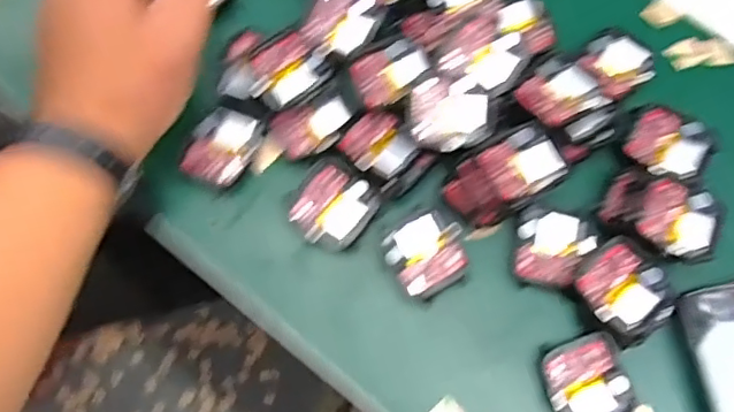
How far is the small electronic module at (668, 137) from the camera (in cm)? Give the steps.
Opposite edges: (631, 114), (713, 152)
Actual span ≈ 4.9 cm
Span in pixels = √((713 - 631)² + (152 - 114)²) = 90 px
Focal length ≈ 650 px
Distance from the camera = focal length · actual span / span in pixels = 650 · 4.9 / 90 = 35.4 cm
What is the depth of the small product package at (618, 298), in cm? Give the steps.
Opposite edges: (592, 253), (660, 327)
Actual span ≈ 5.1 cm
Span in pixels = √((660 - 592)² + (327 - 253)²) = 100 px
Distance from the camera = focal length · actual span / span in pixels = 650 · 5.1 / 100 = 33.1 cm
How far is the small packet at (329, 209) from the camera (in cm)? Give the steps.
Opposite edges: (360, 174), (305, 240)
Actual span ≈ 4.6 cm
Span in pixels = √((360 - 305)² + (240 - 174)²) = 86 px
Distance from the camera = focal length · actual span / span in pixels = 650 · 4.6 / 86 = 34.8 cm
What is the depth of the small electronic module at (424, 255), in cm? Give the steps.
Opposite edges: (393, 273), (461, 227)
Actual span ≈ 4.3 cm
Span in pixels = √((461 - 393)² + (273 - 227)²) = 82 px
Distance from the camera = focal length · actual span / span in pixels = 650 · 4.3 / 82 = 34.1 cm
